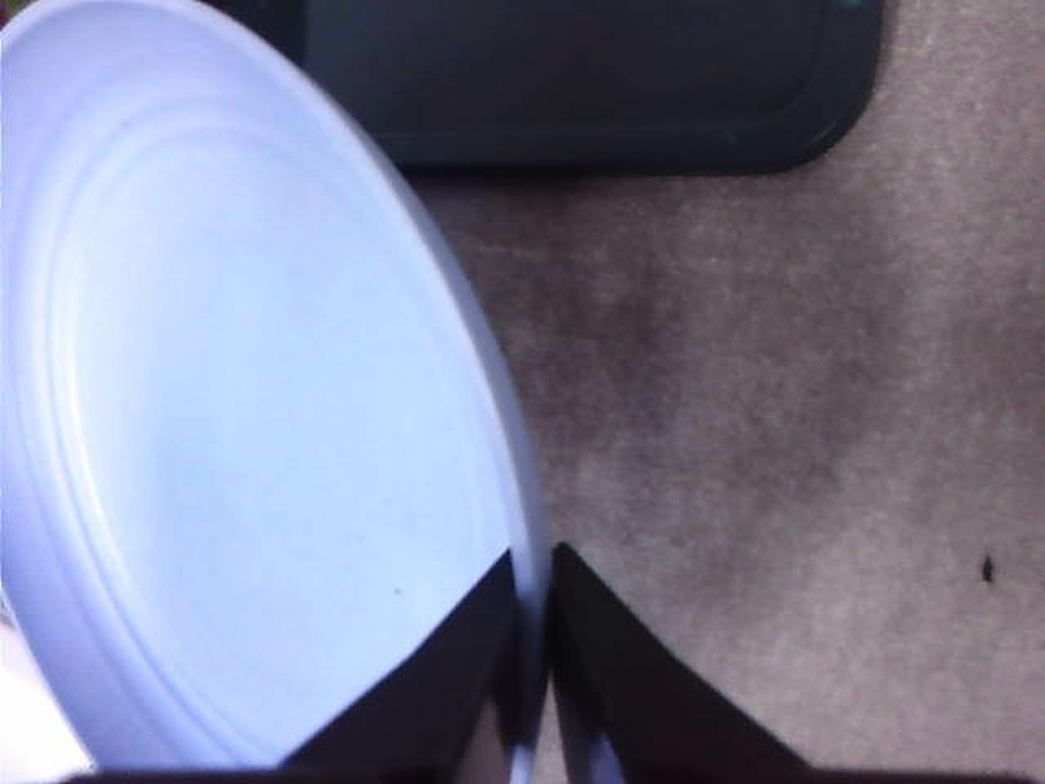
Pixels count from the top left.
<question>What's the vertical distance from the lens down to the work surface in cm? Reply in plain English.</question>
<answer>The camera is at 19.3 centimetres.</answer>
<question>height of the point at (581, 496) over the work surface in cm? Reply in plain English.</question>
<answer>It's 0.0 centimetres up.</answer>
